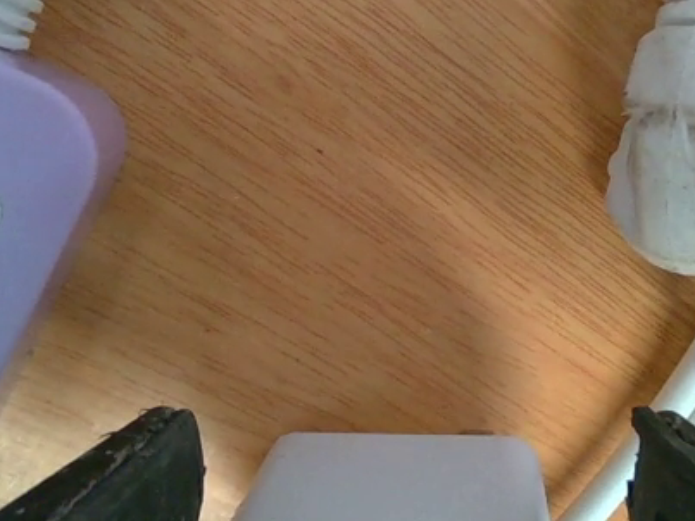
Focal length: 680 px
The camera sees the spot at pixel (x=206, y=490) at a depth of 92 millimetres.
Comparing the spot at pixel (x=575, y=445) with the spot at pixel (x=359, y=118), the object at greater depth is the spot at pixel (x=575, y=445).
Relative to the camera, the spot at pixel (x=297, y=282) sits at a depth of 122 millimetres.
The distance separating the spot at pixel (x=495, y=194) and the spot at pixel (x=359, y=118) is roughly 30 millimetres.
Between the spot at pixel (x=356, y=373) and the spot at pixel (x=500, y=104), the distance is 57 millimetres.
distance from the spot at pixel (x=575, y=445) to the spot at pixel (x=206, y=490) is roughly 85 millimetres
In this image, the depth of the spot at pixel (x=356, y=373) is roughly 129 millimetres.
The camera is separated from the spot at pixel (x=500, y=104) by 123 millimetres.
